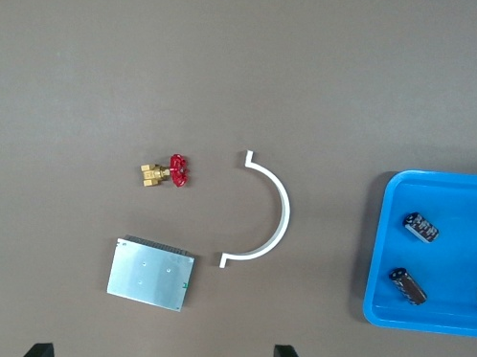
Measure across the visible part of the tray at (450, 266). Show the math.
Physical size ≈ 26.2 cm
Edges: (425, 330), (439, 173)
Size in pixels = √((439 - 425)² + (330 - 173)²) = 158 px
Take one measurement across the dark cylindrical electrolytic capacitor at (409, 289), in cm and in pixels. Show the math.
Physical size ≈ 7.1 cm
Edges: (393, 269), (421, 303)
Size in pixels = √((421 - 393)² + (303 - 269)²) = 44 px
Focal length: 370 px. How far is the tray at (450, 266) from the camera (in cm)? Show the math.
Depth = focal length × physical size / size in pixels = 370 × 26.2 / 158 = 61.4 cm
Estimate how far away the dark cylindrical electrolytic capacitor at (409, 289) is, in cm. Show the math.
Depth = focal length × physical size / size in pixels = 370 × 7.1 / 44 = 59.7 cm
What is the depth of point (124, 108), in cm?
60.6
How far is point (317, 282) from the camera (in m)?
0.641
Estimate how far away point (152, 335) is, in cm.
67.8
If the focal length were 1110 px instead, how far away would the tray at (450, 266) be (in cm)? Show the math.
Depth = focal length × physical size / size in pixels = 1110 × 26.2 / 158 = 184.1 cm
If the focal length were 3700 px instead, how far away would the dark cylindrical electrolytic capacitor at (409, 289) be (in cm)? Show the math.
Depth = focal length × physical size / size in pixels = 3700 × 7.1 / 44 = 597.0 cm
